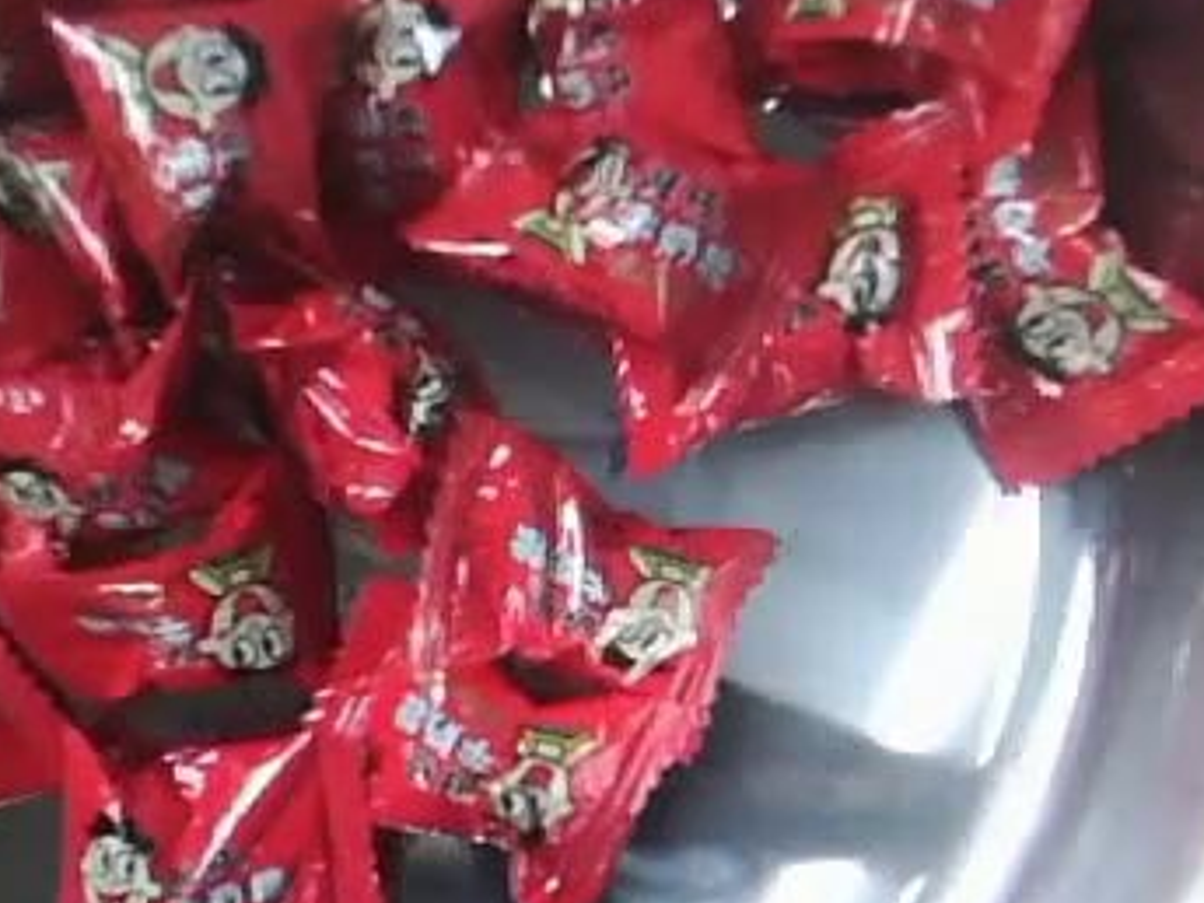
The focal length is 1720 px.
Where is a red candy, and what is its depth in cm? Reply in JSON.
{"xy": [232, 841], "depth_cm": 19.3}
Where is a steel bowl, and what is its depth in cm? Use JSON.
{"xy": [995, 890], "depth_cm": 19.9}
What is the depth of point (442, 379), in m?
0.190
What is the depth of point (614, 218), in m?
0.176
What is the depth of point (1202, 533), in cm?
18.4
